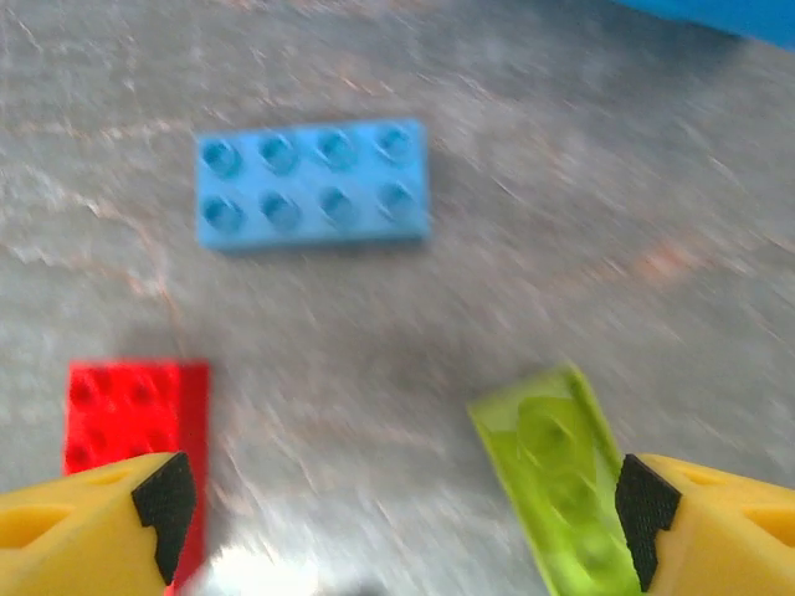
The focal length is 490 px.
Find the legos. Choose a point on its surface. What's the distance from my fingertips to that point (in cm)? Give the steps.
Where the fingertips would meet: pixel (404, 476), depth ≈ 9.3 cm
Legos: pixel (313, 185), depth ≈ 13.3 cm
Ahead = object depth - fingertip depth = 13.3 - 9.3 = 4.0 cm
Right of the fingertips ≈ -2.5 cm
Down from the fingertips ≈ -6.5 cm
Straight-line distance = √(ahead² + right² + down²) = √(4.0² + (-2.5)² + (-6.5)²) = 8.0 cm
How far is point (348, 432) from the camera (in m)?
0.145
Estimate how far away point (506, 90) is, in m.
0.152
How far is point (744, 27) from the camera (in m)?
0.123
